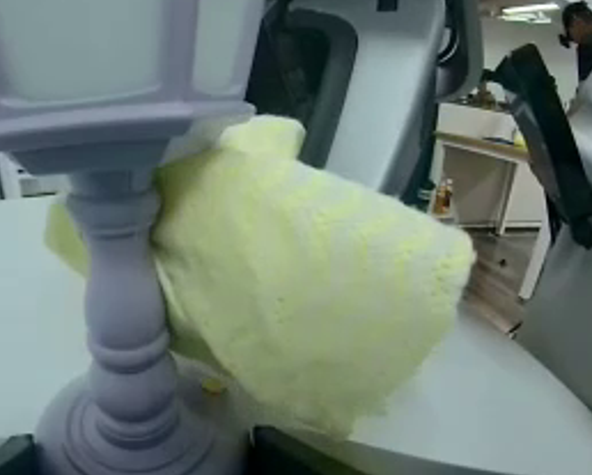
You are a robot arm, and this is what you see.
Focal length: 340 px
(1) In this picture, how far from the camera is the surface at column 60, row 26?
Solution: 0.032 metres.
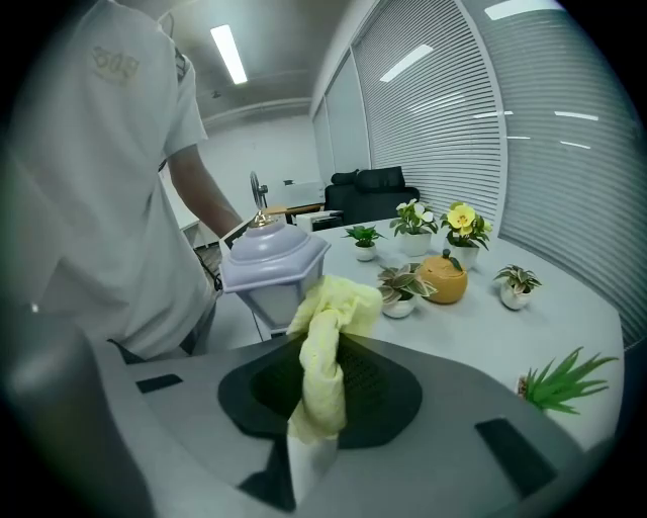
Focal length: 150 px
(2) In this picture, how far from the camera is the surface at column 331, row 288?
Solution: 0.107 metres.
